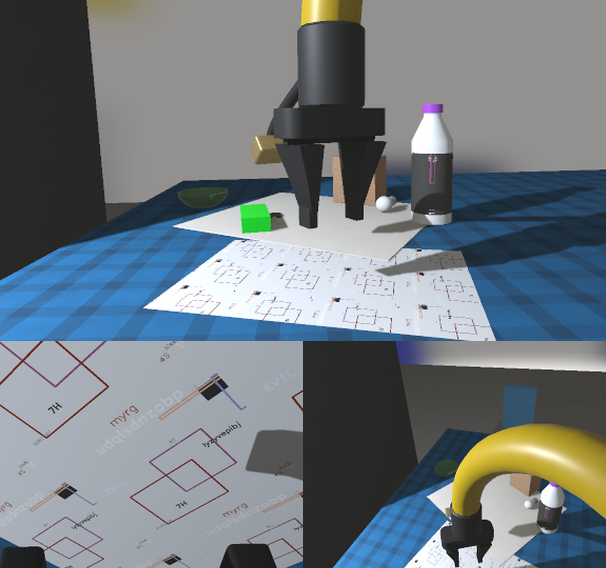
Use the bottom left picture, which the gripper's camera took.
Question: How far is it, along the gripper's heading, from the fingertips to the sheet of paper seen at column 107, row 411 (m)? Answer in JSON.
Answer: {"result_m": 0.062}

